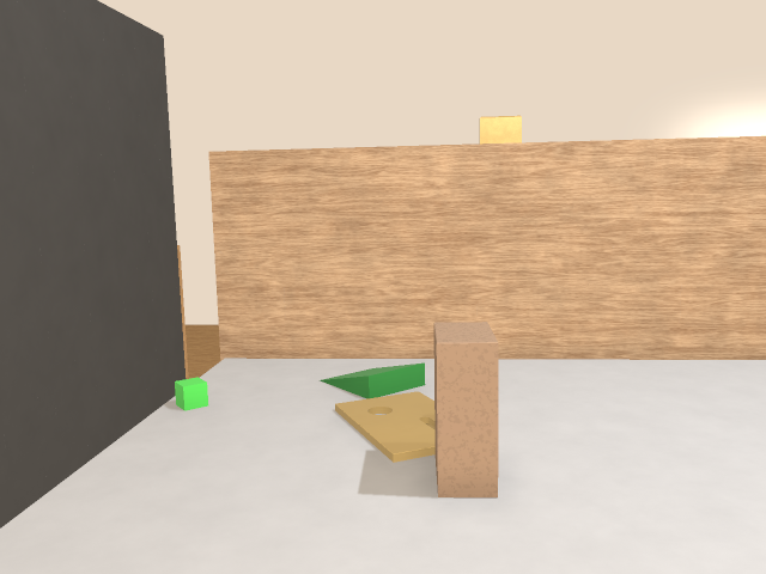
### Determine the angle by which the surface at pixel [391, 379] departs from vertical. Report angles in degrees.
0 deg

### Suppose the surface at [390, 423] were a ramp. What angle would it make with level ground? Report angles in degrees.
0 deg

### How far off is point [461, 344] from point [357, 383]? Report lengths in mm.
387 millimeters

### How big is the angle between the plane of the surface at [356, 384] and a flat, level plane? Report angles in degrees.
89 deg

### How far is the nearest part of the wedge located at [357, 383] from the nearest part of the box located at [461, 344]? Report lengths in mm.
233 millimeters

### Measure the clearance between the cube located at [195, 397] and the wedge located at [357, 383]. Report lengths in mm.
189 millimeters

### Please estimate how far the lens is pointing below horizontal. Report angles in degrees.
8 deg

